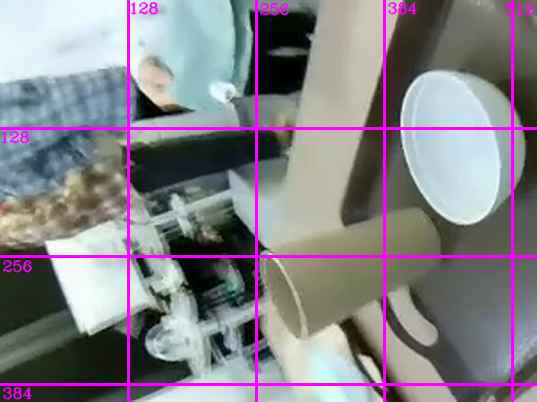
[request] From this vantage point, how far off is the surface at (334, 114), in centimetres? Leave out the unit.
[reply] 73.4
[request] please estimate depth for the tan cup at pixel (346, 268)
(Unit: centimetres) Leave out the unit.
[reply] 55.4
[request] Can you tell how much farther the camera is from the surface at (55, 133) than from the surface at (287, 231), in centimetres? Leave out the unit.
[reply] 122.3
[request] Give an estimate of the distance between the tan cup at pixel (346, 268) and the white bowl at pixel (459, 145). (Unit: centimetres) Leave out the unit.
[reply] 14.5
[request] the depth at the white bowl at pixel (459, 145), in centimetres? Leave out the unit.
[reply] 49.3
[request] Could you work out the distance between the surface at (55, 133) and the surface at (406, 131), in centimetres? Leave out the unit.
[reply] 193.5
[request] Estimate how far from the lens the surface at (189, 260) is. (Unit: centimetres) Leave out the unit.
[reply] 348.7
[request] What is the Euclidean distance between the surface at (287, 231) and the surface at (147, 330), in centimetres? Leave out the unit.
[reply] 350.0
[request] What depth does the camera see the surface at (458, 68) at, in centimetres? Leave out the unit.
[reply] 49.9
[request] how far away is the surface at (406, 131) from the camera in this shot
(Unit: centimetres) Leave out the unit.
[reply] 50.2
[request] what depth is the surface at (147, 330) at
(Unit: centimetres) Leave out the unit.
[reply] 429.1
